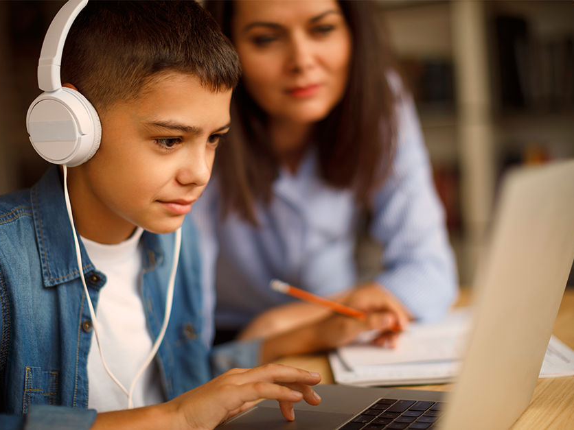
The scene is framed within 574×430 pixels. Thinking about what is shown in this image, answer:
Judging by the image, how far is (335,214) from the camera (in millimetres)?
1366

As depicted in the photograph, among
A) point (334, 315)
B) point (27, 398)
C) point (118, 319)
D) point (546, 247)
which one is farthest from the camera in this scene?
point (334, 315)

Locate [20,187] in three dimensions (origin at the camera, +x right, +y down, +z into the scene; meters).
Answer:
(-1.41, -0.14, 2.78)

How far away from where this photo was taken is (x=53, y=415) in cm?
53

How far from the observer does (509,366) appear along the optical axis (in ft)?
1.49

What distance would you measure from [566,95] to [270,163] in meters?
1.69

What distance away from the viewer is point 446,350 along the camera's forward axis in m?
0.87

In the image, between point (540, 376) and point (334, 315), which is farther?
point (334, 315)

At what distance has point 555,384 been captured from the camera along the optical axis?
68 cm

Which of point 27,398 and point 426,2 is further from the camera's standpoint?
point 426,2

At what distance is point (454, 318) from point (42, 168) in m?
2.30

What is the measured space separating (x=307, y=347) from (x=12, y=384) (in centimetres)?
49

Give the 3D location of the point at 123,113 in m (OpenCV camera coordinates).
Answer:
(-0.21, -0.13, 0.67)

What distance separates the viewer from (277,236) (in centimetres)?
136

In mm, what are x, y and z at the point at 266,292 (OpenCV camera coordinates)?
(-54, 201, 1367)

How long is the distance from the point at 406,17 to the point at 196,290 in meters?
1.97

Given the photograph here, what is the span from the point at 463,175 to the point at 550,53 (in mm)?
635

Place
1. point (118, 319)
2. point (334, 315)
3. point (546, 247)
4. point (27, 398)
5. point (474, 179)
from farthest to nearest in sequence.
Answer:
point (474, 179) → point (334, 315) → point (118, 319) → point (27, 398) → point (546, 247)

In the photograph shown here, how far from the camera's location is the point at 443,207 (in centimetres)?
244

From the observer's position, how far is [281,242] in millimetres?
1365

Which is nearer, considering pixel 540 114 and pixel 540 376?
pixel 540 376

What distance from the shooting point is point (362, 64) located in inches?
47.3

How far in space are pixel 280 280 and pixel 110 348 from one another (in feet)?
2.17
